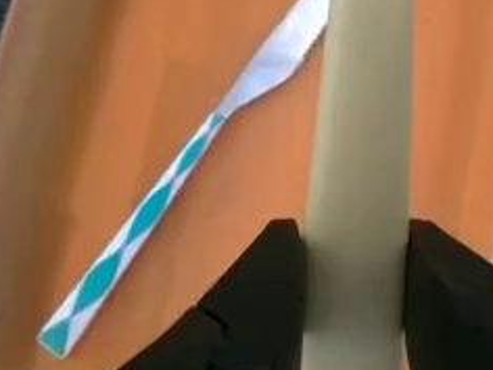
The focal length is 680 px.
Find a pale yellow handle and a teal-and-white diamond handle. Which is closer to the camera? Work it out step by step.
Pale yellow handle: at (362, 134), depth ≈ 9.6 cm
Teal-and-white diamond handle: at (69, 320), depth ≈ 27.3 cm
Comparison: 9.6 < 27.3
Closer to the camera: pale yellow handle
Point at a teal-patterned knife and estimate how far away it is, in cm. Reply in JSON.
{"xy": [283, 51], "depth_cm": 29.6}
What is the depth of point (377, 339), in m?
0.10
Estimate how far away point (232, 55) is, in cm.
30.3
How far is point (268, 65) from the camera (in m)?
0.29
